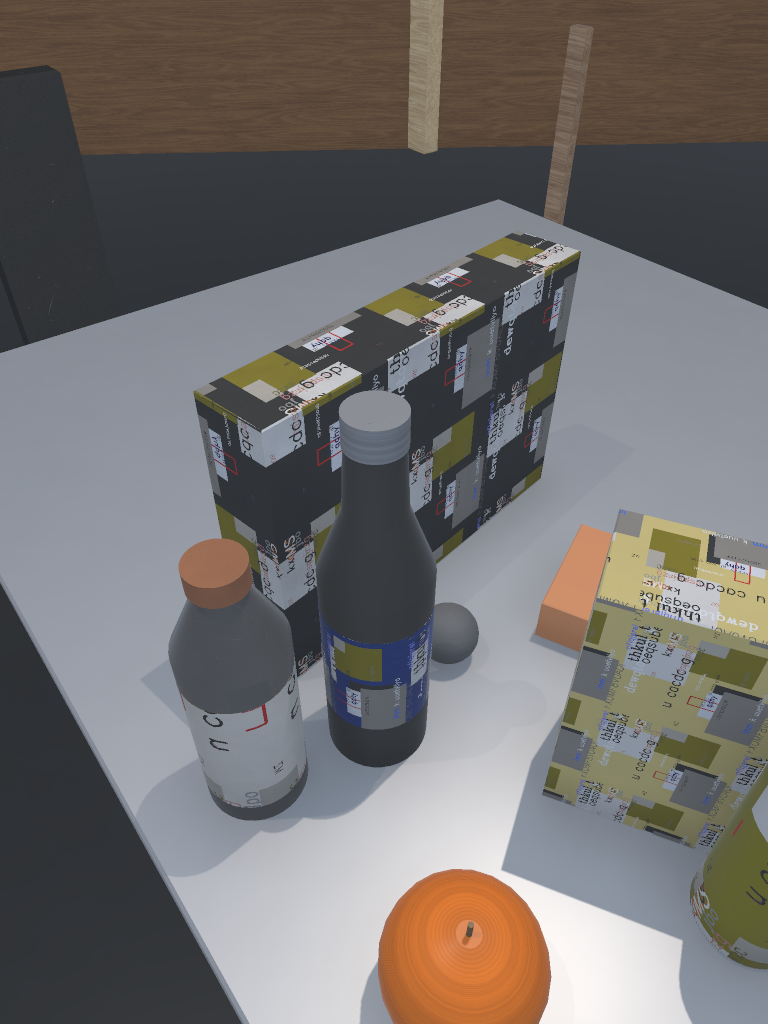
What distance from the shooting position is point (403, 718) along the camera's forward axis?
420 mm

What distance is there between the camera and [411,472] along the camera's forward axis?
48.1 cm

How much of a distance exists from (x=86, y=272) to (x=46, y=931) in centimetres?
104.6

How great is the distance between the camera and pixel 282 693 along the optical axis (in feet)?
1.199

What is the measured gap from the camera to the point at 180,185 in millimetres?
3067

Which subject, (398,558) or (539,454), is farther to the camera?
(539,454)

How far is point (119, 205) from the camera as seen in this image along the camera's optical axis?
114.35 inches

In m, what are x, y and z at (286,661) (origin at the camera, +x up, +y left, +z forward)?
(-0.070, 0.046, 0.359)

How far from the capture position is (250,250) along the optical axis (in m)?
2.596

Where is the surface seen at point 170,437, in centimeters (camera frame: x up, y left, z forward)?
(6.7, 19.3, 68.9)

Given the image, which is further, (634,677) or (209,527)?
(209,527)

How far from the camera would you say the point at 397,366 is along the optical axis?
417 mm

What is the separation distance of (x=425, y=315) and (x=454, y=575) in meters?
0.202

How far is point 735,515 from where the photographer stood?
0.612 metres

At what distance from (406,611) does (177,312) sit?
2.055 ft

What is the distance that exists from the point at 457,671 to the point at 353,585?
0.570 ft

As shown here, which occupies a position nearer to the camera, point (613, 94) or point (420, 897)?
point (420, 897)
